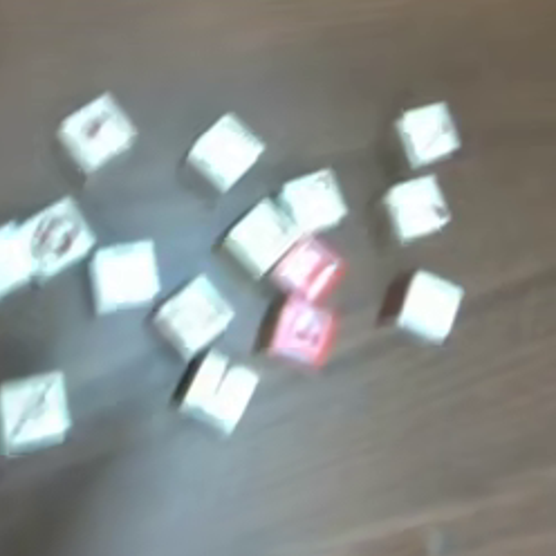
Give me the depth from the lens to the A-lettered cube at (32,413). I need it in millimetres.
355 mm
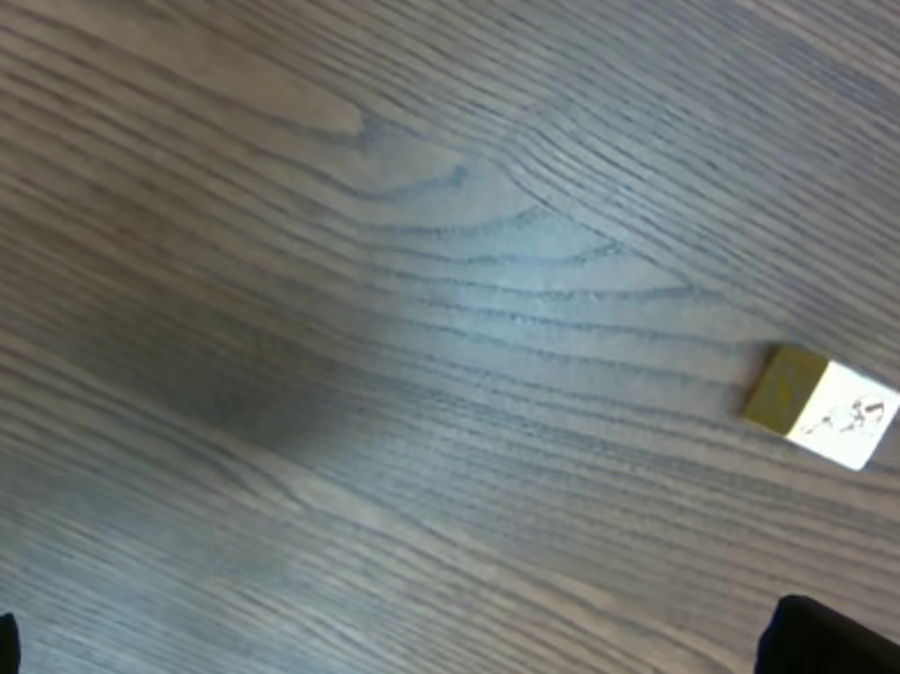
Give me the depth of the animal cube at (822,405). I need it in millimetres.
251 mm
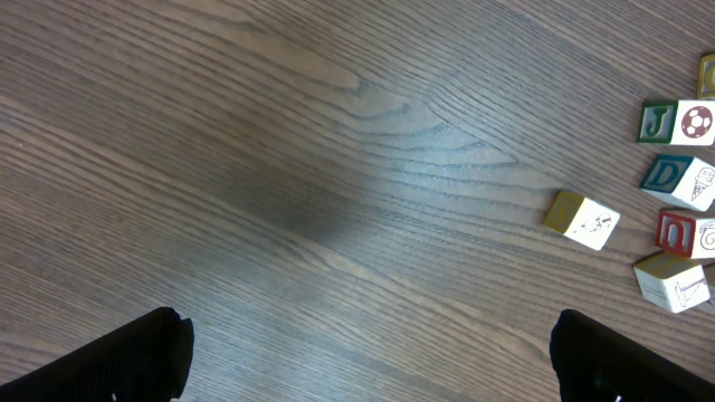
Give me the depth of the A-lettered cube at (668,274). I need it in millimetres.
267 mm
